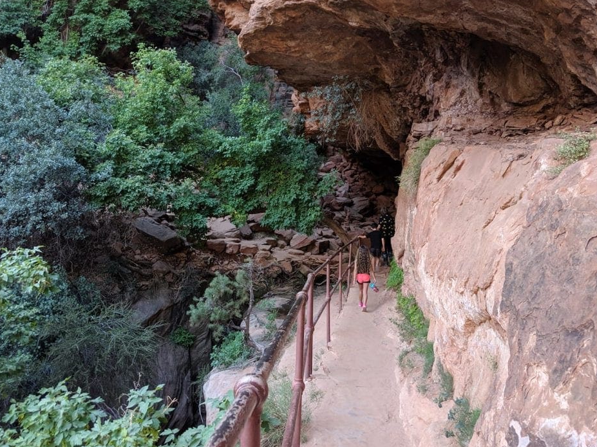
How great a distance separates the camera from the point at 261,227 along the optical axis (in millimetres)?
14060

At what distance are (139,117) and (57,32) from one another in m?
10.2

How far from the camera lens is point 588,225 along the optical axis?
6.65 feet

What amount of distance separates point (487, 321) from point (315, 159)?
25.4 feet

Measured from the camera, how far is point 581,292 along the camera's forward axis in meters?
1.88

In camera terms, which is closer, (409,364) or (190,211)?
(409,364)

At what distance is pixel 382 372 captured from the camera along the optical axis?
4.81 m

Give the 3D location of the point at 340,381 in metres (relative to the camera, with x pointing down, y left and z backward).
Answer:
(1.65, -0.44, -4.37)

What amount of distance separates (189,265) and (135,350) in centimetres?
333

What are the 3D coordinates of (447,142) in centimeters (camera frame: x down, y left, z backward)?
(-118, -217, -614)

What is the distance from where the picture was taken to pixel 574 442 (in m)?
1.59

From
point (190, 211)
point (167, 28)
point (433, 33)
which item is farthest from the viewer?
point (167, 28)

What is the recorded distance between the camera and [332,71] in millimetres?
8537

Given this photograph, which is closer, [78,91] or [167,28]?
[78,91]

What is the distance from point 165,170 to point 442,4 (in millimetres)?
6360

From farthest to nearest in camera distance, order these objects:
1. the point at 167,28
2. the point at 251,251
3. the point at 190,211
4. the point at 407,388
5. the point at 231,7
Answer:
the point at 167,28 → the point at 251,251 → the point at 190,211 → the point at 231,7 → the point at 407,388

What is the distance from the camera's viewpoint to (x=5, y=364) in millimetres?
6122

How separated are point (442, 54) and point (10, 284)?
739 centimetres

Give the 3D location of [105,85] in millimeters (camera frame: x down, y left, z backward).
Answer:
(-3706, 5155, -11572)

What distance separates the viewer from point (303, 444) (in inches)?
127

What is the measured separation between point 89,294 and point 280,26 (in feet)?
21.3

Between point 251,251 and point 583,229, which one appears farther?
point 251,251

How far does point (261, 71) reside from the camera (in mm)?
17890
